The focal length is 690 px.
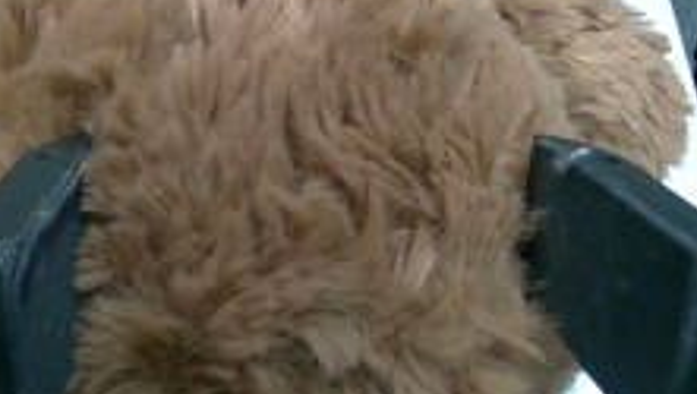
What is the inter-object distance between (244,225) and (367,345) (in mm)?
21

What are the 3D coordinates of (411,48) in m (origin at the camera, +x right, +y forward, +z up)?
(0.008, 0.096, 0.021)

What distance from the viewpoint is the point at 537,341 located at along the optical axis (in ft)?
0.31

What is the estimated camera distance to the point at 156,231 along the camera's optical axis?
0.09 metres

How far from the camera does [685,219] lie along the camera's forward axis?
0.262ft

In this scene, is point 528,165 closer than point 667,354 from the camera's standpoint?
No

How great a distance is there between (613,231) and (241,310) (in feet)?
0.15

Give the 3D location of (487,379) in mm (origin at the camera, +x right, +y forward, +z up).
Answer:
(17, 90, -22)

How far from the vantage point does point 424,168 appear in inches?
3.67

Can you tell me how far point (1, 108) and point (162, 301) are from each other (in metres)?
0.04

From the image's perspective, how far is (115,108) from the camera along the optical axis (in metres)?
0.09

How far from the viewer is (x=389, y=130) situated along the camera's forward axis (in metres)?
0.09

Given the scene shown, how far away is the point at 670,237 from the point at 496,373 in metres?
0.03

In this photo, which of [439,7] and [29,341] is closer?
[29,341]

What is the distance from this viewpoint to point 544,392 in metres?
0.10

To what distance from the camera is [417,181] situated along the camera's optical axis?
3.65 inches

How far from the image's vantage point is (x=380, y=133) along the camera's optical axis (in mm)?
92

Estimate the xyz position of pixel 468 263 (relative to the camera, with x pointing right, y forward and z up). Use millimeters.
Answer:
(15, 93, -8)

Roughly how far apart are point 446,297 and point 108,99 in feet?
0.17

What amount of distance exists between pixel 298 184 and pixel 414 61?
2.4cm
